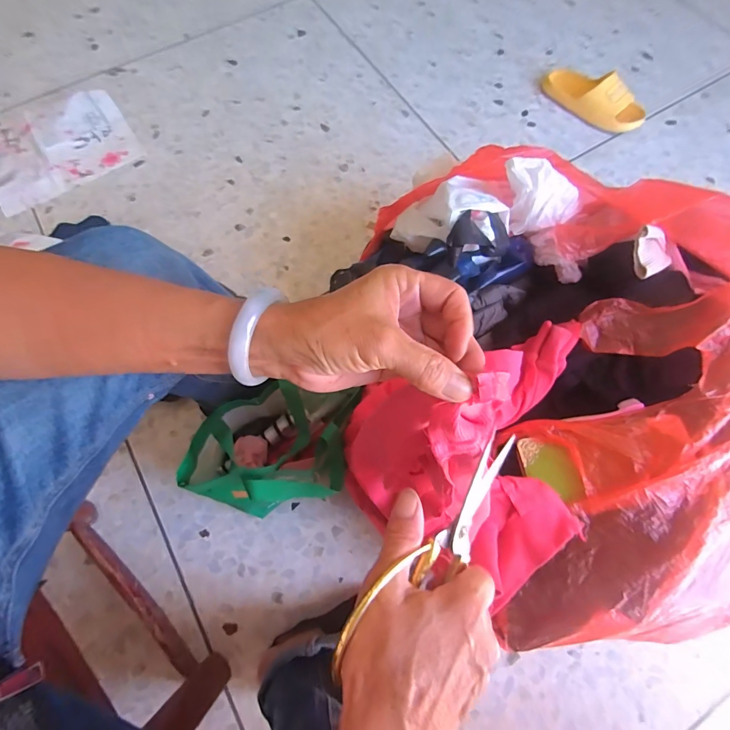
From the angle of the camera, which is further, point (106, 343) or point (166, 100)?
point (166, 100)

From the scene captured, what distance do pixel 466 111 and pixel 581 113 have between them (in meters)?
0.28

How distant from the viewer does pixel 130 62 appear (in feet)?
3.44

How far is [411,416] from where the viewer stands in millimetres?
287

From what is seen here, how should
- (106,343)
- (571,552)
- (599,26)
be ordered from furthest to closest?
(599,26)
(571,552)
(106,343)

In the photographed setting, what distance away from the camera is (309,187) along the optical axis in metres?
0.91

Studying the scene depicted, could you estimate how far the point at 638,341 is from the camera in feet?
1.77

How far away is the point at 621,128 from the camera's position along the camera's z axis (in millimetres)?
933

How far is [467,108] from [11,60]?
1310mm

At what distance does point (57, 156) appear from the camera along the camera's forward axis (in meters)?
0.93

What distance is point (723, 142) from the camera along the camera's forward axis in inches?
36.50

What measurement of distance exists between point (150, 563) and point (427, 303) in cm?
67.3

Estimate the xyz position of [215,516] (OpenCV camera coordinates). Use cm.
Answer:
(-25.8, 26.3, 66.5)

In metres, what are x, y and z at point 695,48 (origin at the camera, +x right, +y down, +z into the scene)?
(0.915, -0.877, 1.062)

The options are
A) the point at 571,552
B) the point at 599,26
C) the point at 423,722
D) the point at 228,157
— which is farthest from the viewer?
the point at 599,26

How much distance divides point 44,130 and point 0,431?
1.08m

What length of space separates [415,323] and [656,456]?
0.46 metres

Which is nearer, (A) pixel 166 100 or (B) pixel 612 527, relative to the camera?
(B) pixel 612 527

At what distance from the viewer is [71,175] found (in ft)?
3.00

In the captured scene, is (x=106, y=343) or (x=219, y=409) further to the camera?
(x=219, y=409)

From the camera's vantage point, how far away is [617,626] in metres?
0.45

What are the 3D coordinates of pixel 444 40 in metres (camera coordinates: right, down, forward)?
(0.218, -0.895, 1.059)

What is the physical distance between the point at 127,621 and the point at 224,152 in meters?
0.99
